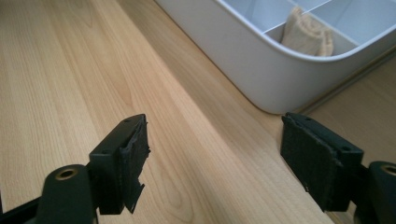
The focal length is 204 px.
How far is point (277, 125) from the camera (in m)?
0.187
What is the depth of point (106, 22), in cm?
26.9
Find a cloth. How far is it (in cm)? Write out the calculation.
Location: (306, 33)
Edges: (286, 23), (334, 44)
Size in pixels = √((334 − 286)² + (44 − 23)²) = 52 px
Actual size ≈ 4.4 cm
Distance from the camera = focal length × actual size ÷ size in pixels = 204 × 4.4 ÷ 52 = 17.3 cm
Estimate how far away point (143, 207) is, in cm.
15.5
